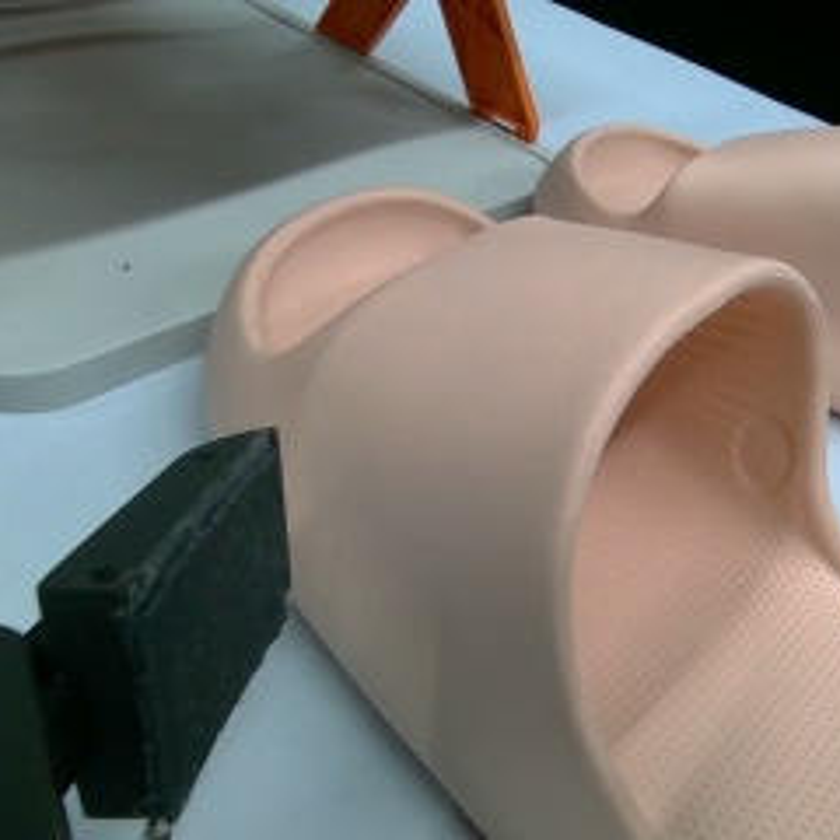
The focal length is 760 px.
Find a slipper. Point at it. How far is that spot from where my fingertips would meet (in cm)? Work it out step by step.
Where the fingertips would meet: pixel (575, 471), depth ≈ 11.4 cm
Slipper: pixel (533, 383), depth ≈ 11.7 cm
Ahead = object depth − fingertip depth = 11.7 − 11.4 = 0.3 cm
Right of the fingertips ≈ -0.6 cm
Down from the fingertips ≈ -1.3 cm
Total distance = √(ahead² + right² + down²) = √(0.3² + (-0.6)² + (-1.3)²) = 1.5 cm
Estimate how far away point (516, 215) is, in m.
0.30
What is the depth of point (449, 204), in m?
0.22
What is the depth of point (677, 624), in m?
0.15
